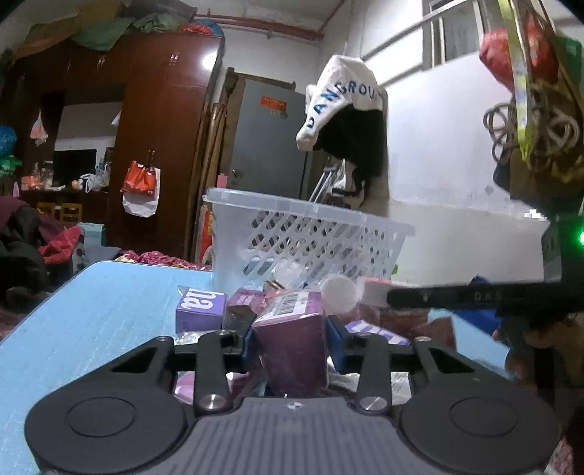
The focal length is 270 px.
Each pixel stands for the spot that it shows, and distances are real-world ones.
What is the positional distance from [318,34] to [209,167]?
6.599 ft

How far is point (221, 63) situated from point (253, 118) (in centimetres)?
80.6

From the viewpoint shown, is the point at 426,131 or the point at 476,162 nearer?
the point at 476,162

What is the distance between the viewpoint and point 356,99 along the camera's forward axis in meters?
1.246

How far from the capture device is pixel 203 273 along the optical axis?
15.78 inches

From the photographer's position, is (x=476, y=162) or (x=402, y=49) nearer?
(x=476, y=162)

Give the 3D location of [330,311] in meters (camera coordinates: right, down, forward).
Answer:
(0.034, 0.046, 0.244)

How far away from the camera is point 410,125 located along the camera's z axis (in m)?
1.109

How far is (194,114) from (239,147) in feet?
1.918

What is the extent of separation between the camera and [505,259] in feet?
2.093

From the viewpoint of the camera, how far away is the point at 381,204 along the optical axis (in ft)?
4.407

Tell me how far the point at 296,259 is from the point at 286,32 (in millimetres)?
3246

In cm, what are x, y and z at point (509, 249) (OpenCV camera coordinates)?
(65.0, -3.1, 62.7)

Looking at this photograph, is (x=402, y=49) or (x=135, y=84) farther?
(x=135, y=84)

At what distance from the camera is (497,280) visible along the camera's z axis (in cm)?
66.2

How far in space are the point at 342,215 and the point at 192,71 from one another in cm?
244.4

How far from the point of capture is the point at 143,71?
174.2 centimetres

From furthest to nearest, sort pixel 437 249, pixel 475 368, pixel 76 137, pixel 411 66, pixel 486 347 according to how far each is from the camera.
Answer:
pixel 76 137 → pixel 411 66 → pixel 437 249 → pixel 486 347 → pixel 475 368

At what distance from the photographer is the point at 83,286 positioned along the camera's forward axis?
261 mm

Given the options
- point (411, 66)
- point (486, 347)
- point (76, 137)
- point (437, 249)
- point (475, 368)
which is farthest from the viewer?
point (76, 137)

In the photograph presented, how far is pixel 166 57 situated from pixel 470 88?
94.16 inches

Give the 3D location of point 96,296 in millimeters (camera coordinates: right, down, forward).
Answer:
(-221, 41, 249)

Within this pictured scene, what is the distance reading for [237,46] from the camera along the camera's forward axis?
7.628 ft
